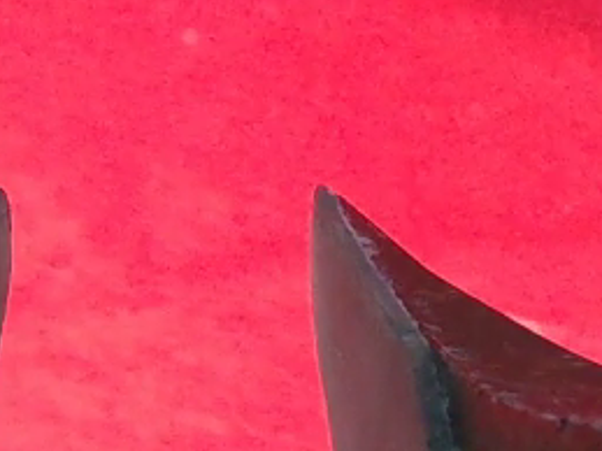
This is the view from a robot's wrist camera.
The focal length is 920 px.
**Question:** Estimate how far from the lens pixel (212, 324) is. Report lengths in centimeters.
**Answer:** around 25.2 centimeters

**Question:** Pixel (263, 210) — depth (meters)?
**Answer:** around 0.231 meters

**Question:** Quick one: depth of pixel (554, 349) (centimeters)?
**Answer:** around 9.0 centimeters

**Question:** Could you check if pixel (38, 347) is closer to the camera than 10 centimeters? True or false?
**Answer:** false

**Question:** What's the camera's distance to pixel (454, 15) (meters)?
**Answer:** around 0.199 meters

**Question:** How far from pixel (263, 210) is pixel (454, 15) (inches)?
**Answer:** around 2.7 inches

